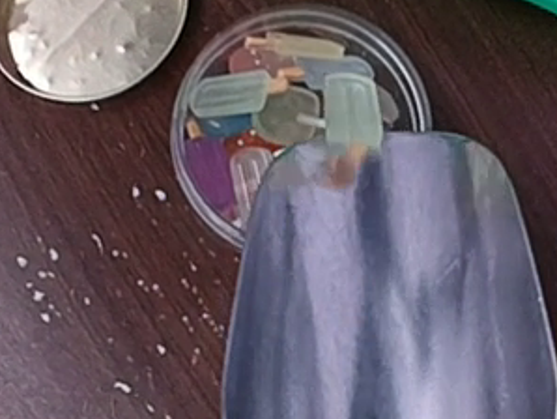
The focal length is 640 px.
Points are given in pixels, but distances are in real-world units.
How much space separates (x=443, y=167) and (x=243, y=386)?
68 mm

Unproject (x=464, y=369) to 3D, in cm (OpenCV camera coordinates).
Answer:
(3.2, 2.8, 10.3)

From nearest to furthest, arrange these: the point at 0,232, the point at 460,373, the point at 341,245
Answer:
the point at 460,373
the point at 341,245
the point at 0,232

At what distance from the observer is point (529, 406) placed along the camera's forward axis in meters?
0.095

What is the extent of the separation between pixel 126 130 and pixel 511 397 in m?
0.192

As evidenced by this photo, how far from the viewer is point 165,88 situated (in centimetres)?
25.3

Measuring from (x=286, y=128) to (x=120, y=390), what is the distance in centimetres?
11.7

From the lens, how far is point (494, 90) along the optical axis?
0.896ft

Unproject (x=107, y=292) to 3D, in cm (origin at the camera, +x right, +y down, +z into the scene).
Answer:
(-6.6, 3.1, 23.8)

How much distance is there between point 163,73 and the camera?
25.4 cm

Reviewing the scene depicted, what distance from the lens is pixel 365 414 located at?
0.327ft

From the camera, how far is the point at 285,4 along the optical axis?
0.266m

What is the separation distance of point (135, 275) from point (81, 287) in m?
0.022

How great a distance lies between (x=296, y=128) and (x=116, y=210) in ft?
0.268

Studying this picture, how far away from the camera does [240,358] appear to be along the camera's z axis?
0.354 ft

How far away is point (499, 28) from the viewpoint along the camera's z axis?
0.279 m

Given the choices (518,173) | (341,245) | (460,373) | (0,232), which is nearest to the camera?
(460,373)

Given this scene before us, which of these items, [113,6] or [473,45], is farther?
[473,45]

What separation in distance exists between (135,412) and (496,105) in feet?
0.662

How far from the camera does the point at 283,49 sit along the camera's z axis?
20.7 cm

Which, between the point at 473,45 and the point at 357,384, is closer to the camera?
the point at 357,384

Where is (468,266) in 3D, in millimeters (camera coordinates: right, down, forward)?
(37, 11, 120)

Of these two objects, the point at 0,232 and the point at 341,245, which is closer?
the point at 341,245
